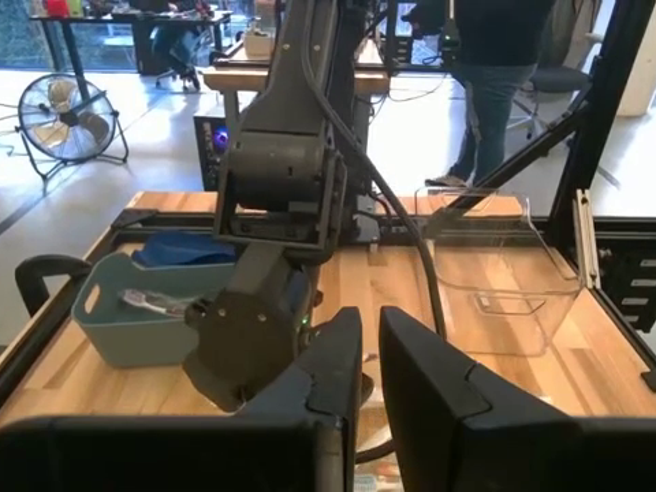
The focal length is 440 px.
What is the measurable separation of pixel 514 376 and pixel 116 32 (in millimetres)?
4575

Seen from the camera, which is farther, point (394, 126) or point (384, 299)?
point (394, 126)

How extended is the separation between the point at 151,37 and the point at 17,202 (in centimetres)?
195.0

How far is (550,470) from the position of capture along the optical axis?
39mm

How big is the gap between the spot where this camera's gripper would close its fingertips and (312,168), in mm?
189

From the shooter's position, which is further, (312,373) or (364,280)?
(364,280)

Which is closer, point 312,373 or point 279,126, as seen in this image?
point 312,373

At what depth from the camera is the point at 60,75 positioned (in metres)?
3.094

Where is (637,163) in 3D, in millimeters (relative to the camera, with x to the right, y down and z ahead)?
(2244, -599, 3146)

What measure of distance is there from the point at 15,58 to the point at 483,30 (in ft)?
14.555

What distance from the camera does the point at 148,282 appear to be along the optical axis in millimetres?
577

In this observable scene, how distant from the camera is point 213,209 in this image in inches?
32.49

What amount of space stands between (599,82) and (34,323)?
0.793 meters

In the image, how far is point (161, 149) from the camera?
11.174 feet

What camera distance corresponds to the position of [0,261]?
7.139ft

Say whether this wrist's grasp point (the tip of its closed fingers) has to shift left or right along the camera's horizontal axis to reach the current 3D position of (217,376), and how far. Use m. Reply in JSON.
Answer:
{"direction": "left", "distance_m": 0.080}

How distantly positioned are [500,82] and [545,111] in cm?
181.1

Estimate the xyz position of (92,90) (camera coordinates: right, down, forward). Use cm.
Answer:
(-170.9, -112.5, 322.2)

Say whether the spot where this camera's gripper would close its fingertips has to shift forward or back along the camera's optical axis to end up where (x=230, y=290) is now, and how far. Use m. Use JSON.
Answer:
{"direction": "forward", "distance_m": 0.138}

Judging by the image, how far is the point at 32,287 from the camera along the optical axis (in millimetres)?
624

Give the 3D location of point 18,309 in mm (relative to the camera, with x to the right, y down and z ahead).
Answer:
(-1313, 270, 1879)

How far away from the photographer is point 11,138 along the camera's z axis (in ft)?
11.519

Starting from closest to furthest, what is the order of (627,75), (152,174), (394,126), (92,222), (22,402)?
(22,402) → (627,75) → (92,222) → (152,174) → (394,126)

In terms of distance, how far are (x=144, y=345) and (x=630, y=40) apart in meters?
0.693

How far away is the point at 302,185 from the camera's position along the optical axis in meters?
0.287

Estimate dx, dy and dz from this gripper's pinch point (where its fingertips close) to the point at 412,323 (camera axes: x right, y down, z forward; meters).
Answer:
(0.006, -0.004, -0.016)

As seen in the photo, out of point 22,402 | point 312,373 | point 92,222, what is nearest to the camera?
point 312,373
